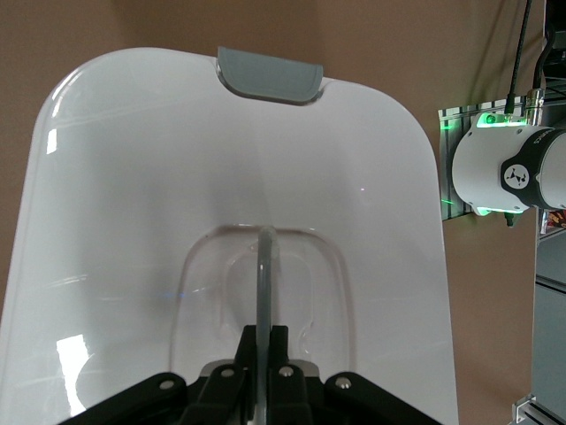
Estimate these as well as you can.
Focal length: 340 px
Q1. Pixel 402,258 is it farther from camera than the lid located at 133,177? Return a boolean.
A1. true

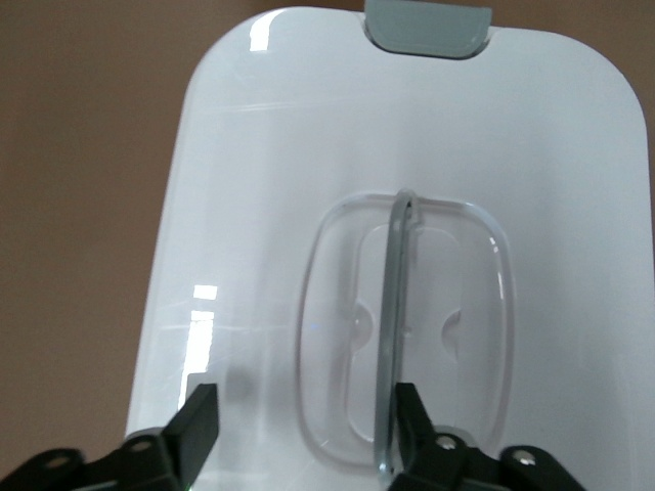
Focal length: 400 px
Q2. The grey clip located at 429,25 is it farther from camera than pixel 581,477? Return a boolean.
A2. true

